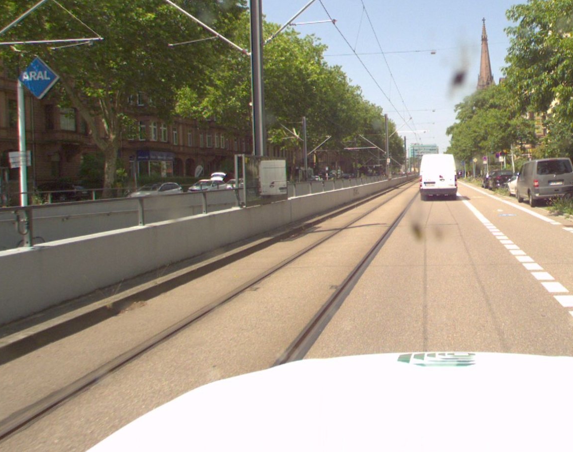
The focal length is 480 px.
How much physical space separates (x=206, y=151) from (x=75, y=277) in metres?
67.4

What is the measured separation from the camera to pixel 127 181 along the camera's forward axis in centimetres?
4820

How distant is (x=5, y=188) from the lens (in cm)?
1685

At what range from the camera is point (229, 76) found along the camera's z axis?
162 feet

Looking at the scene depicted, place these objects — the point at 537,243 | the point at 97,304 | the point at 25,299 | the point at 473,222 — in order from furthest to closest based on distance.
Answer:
the point at 473,222
the point at 537,243
the point at 97,304
the point at 25,299

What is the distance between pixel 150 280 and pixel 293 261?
2499 mm

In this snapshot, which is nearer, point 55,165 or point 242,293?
point 242,293

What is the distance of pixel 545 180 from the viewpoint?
17185 mm

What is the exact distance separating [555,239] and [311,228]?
7.24 m

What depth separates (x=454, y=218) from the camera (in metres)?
15.5

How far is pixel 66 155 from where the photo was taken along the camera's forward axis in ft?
159

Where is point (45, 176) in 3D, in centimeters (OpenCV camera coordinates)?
(-1856, -437, 4676)

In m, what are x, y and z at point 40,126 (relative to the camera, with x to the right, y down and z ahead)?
(-18.90, -8.37, 46.08)

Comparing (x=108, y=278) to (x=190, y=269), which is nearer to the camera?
(x=108, y=278)

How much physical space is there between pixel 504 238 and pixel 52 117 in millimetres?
47292

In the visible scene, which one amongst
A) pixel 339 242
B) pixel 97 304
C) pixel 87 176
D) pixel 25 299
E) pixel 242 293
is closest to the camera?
pixel 25 299

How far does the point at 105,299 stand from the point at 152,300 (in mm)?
533

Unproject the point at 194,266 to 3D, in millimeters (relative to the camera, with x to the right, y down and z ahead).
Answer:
(-1373, 626, 8879)

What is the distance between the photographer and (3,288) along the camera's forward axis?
585 centimetres

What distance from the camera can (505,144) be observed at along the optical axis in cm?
2912

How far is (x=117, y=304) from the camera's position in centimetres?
655

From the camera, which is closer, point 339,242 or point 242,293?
point 242,293

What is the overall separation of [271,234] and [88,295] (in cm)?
585
